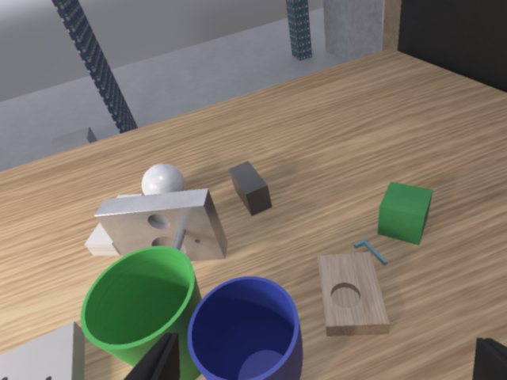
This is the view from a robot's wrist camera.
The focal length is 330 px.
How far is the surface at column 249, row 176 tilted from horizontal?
0°
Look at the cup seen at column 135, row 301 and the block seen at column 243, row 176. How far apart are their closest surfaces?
0.137 meters
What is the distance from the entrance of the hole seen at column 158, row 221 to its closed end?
0.007 meters
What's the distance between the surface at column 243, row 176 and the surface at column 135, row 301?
0.196 meters
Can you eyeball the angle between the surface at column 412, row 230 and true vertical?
0°
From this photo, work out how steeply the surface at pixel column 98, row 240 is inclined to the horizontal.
2°
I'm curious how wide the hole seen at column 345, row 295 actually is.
0.025 meters
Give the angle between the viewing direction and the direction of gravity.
51°
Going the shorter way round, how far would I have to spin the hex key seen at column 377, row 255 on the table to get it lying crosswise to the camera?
67°
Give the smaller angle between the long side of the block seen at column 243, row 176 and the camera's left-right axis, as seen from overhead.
67°
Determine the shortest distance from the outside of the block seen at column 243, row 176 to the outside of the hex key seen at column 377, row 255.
0.113 meters
